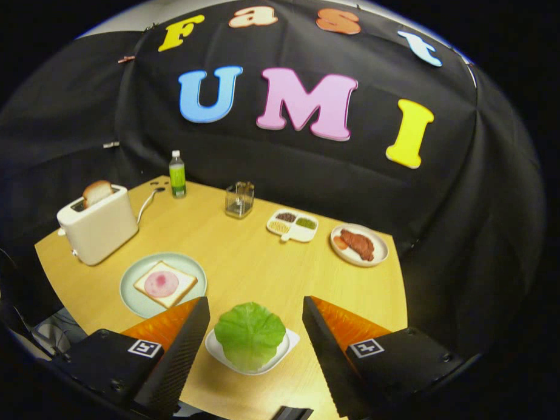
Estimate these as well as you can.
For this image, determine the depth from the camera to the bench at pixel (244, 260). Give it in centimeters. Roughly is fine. 48 cm
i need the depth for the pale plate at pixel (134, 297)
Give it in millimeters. 291 mm
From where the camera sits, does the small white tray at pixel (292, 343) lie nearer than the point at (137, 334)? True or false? false
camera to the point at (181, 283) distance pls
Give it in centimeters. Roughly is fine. 35 cm
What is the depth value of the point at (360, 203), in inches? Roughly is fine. 30 in
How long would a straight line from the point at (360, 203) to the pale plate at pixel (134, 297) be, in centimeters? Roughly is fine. 82 cm
